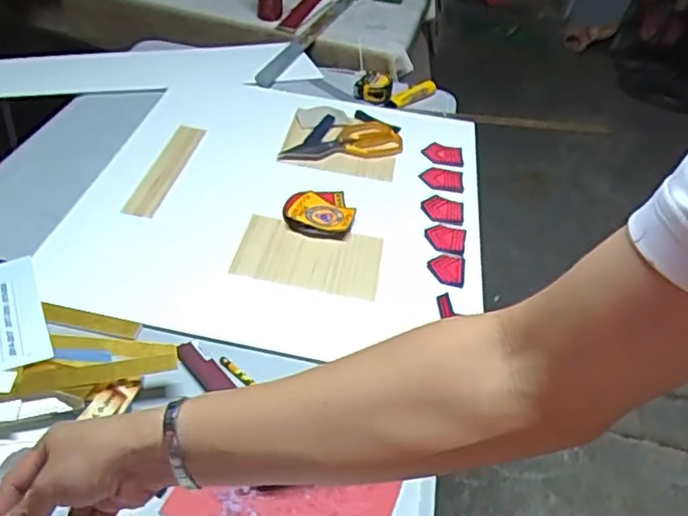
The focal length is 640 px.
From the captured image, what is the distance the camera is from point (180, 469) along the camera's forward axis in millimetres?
400

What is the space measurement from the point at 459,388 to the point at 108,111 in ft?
3.317

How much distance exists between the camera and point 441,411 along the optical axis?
1.167 ft

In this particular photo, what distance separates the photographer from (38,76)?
1190mm

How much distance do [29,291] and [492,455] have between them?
2.017ft

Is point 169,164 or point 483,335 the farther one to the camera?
point 169,164

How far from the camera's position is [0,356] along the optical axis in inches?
25.35

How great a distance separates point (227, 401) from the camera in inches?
15.57

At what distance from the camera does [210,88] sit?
1227 mm

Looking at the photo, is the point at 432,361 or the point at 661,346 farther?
the point at 432,361

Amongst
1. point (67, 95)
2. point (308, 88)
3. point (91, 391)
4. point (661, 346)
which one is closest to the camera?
point (661, 346)

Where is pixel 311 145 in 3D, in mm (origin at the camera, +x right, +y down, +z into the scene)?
(-56, -192, 1092)

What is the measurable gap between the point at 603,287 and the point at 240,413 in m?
0.217

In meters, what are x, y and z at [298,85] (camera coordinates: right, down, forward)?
(-0.093, -0.350, 1.290)

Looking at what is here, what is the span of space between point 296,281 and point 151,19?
1.092 m

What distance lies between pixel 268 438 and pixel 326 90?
1.006 m

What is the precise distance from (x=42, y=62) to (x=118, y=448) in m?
1.087

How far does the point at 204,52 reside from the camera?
1.328 metres

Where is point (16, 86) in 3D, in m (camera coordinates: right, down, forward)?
(-0.606, -0.318, 1.146)

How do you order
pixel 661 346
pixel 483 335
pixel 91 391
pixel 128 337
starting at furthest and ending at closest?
pixel 128 337 → pixel 91 391 → pixel 483 335 → pixel 661 346

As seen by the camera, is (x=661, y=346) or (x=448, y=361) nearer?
(x=661, y=346)

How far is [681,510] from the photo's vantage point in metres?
1.512

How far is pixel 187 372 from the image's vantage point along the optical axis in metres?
0.693
